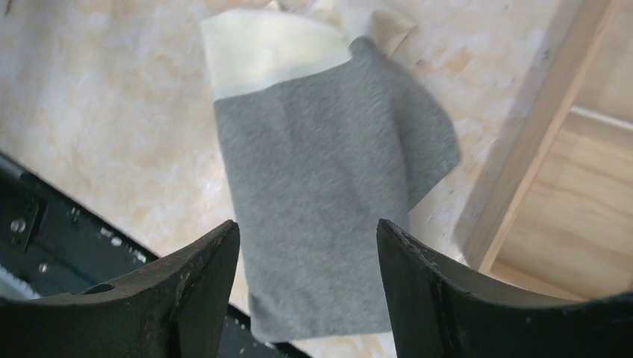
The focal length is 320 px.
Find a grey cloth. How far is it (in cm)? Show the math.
Location: (339, 145)
Endpoints: (326, 70), (370, 332)
Size in pixels = √((370 - 326)² + (332 - 70)²) = 266 px
Actual size ≈ 22.3 cm
Distance from the camera = focal length · actual size / size in pixels = 320 · 22.3 / 266 = 26.8 cm
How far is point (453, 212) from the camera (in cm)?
24.9
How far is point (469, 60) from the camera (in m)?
0.238
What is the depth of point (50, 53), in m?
0.338
